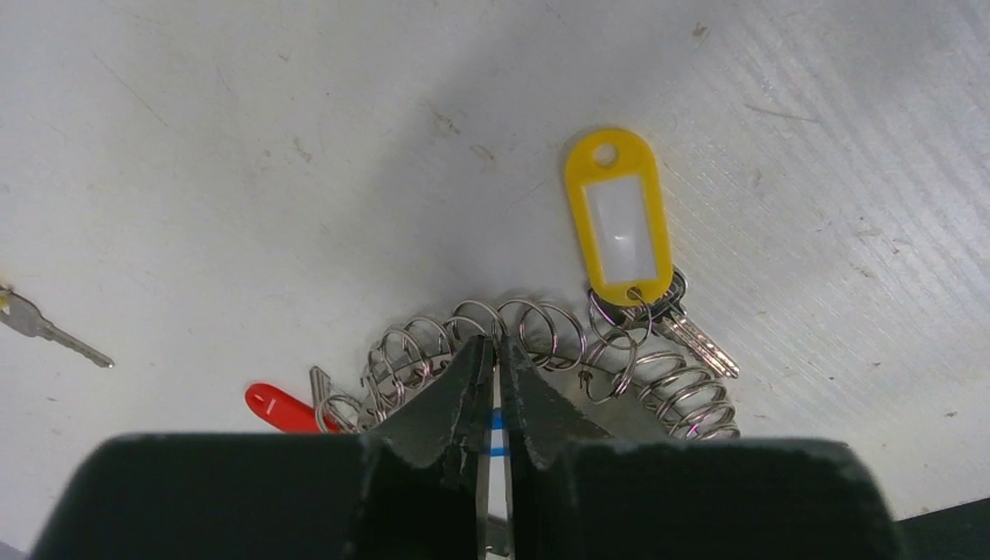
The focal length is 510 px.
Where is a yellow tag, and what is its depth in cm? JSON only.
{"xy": [609, 172], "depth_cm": 12.2}
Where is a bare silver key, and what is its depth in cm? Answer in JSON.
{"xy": [29, 326], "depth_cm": 21.8}
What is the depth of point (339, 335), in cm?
17.9
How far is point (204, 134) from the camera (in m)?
0.143
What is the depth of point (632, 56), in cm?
10.8
